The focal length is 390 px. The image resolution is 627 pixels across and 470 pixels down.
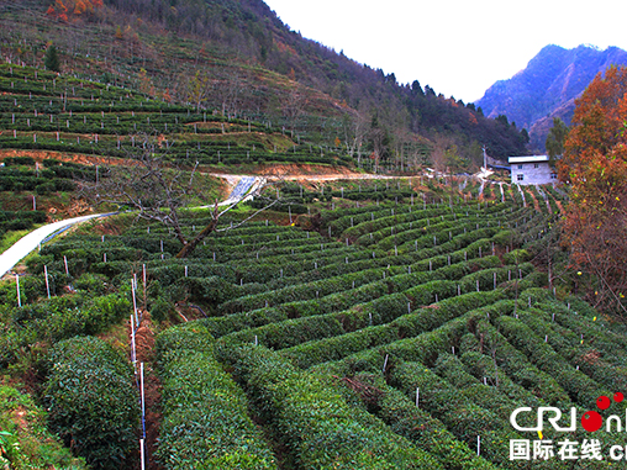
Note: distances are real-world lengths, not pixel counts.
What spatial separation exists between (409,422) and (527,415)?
362cm

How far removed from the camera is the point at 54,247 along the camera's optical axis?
54.9 feet

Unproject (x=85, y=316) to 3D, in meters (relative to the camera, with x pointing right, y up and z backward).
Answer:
(-6.26, -2.24, -10.98)

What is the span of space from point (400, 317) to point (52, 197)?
22.3 metres

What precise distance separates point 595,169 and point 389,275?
45.7 feet

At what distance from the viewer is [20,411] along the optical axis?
7705 mm

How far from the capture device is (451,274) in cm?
2290

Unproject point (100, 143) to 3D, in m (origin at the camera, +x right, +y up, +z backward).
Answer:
(-19.49, 8.38, -36.51)

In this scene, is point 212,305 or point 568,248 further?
point 568,248

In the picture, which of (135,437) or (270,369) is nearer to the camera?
(135,437)

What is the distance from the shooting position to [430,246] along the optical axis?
2728 cm

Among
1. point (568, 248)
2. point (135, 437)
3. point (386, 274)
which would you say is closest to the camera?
point (135, 437)

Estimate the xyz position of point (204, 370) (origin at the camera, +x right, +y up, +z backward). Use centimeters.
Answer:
(-279, -347, -1013)

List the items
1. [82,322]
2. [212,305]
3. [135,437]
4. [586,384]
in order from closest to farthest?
[135,437]
[82,322]
[586,384]
[212,305]

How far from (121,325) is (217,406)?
18.8 feet

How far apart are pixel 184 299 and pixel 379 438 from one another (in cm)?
1029

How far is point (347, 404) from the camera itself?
10360 mm

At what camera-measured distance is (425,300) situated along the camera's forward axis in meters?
19.0

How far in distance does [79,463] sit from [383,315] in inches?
493

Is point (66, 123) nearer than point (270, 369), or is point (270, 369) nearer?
point (270, 369)

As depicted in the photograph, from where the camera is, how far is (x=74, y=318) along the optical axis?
35.1ft

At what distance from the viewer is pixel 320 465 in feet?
25.3

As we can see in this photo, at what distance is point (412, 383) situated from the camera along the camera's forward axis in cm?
1222
